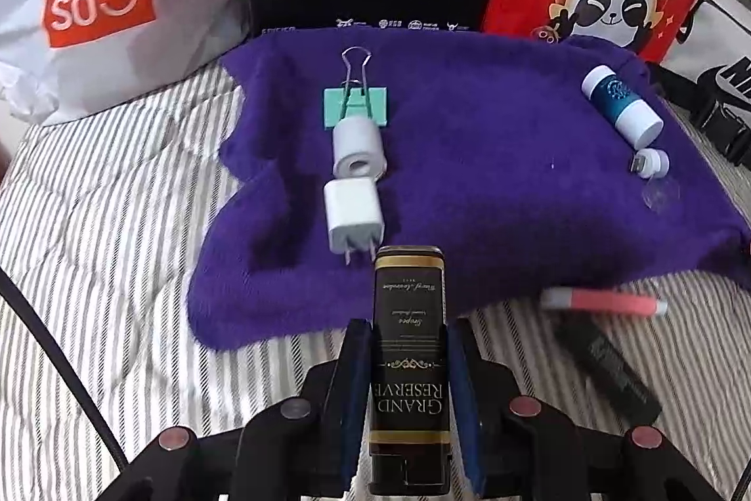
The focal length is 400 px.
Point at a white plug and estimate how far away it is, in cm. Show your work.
Pixel: (353, 219)
Edges: (351, 177), (357, 251)
Size in the image = sqrt((357 - 351)^2 + (251 - 177)^2) = 74 px
True size: about 3.7 cm
Distance from the camera = focal length * true size / size in the image = 400 * 3.7 / 74 = 20.0 cm
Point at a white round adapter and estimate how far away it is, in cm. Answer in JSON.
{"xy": [358, 148], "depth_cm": 21.6}
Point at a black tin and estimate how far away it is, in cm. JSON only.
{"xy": [409, 364], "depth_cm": 11.3}
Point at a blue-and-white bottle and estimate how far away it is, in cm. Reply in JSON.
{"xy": [621, 102], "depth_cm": 28.8}
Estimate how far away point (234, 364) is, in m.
0.173
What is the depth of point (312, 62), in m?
0.274
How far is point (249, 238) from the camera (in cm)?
16.8
